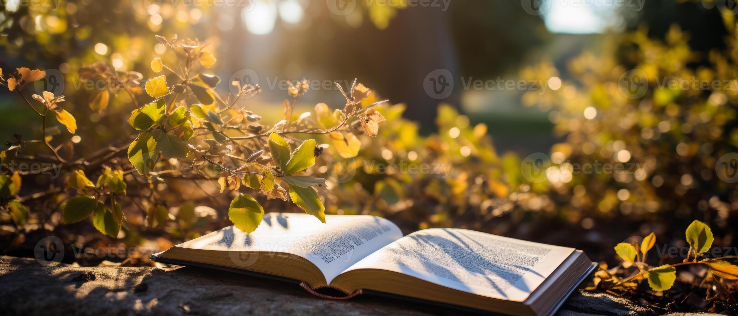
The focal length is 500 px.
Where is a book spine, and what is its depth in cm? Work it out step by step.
Pixel: (329, 297)
Edge pixels: (299, 285), (361, 294)
Span in pixels = √((361 - 299)² + (294 - 285)²) = 63 px
Physical span ≈ 4.5 cm
Distance from the camera = focal length × physical span / span in pixels = 500 × 4.5 / 63 = 35.7 cm
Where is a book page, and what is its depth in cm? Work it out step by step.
Pixel: (471, 261)
Edge pixels: (351, 266), (557, 266)
Span in pixels = 557 - 351 = 206 px
Physical span ≈ 15.2 cm
Distance from the camera = focal length × physical span / span in pixels = 500 × 15.2 / 206 = 36.9 cm
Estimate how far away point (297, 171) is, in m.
0.343
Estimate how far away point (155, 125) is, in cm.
35.1
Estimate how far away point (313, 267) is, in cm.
35.1
